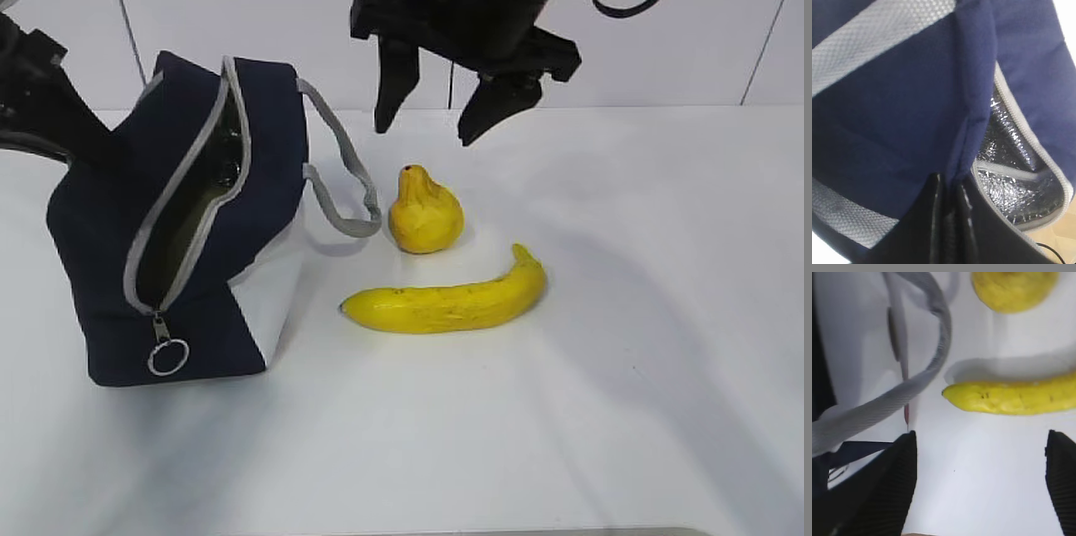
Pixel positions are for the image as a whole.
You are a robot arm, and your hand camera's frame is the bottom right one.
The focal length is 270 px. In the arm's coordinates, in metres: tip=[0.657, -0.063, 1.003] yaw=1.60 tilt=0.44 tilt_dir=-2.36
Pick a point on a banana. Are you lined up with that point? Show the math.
Banana: pixel (1047, 391)
Spot straight below the gripper: (1024, 402)
Offset right in the image ≈ 0.022 m
Offset up in the image ≈ 0.011 m
Image right, in the arm's axes = (cos(yaw), sin(yaw)) = (cos(1.60), sin(1.60)) = (-0.029, 1.000)
Image up, in the arm's axes = (-sin(yaw), cos(yaw)) = (-1.000, -0.029)
Move = offset right × image right + offset up × image up = 0.022 × (-0.029, 1.000) + 0.011 × (-1.000, -0.029) = (-0.012, 0.022) m
Target = tip + move = (0.657, -0.063) + (-0.012, 0.022) = (0.645, -0.041) m
Length of the move = √((-0.012)² + 0.022²) = 0.025 m
Lined up (within 0.02 m)? 0.025 ≥ 0.02, so no
